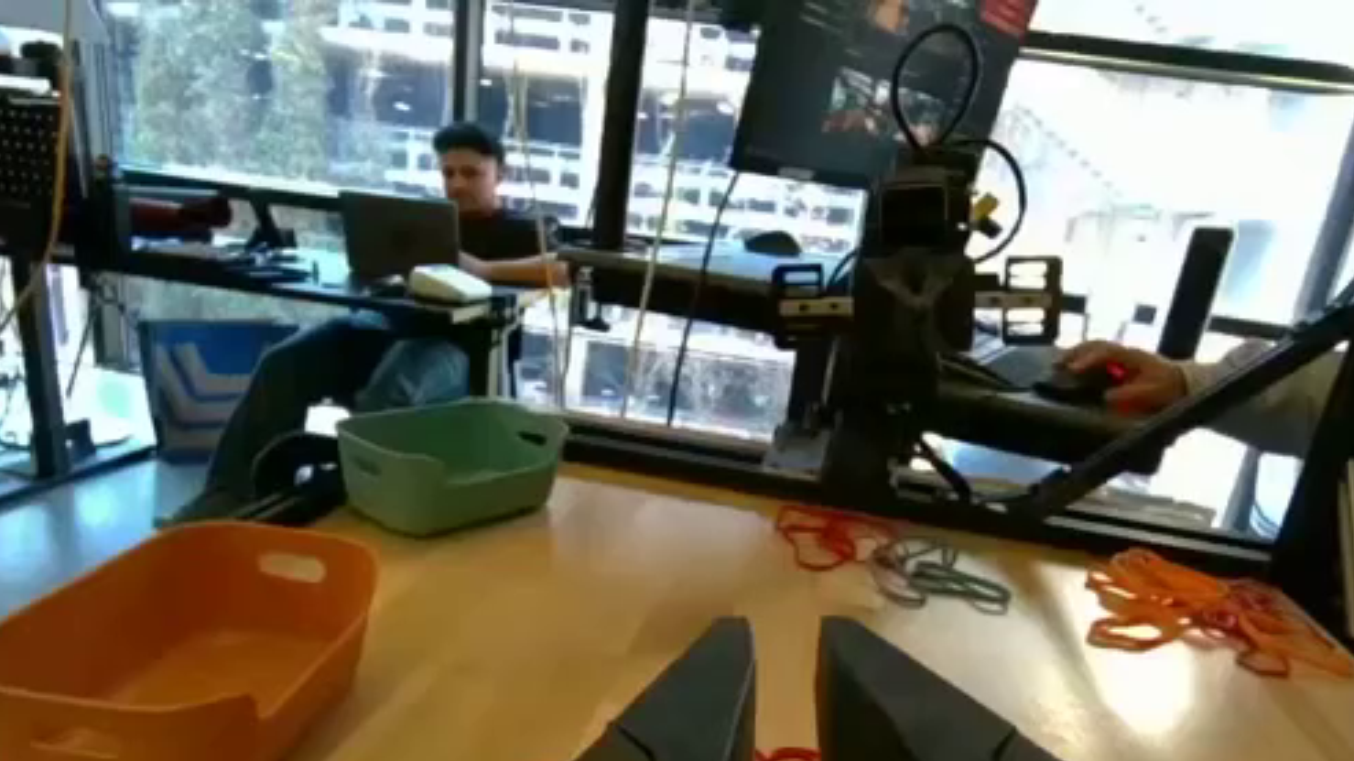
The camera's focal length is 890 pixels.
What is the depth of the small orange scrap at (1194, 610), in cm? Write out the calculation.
Actual size ~ 16.2 cm
Edges: (1095, 593), (1325, 633)
Size in pixels = sqrt((1325 - 1095)**2 + (633 - 593)**2) = 233 px
Depth = focal length * actual size / size in pixels = 890 * 16.2 / 233 = 61.9 cm
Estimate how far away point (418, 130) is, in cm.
298.6
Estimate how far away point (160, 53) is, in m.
3.037
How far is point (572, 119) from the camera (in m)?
2.894
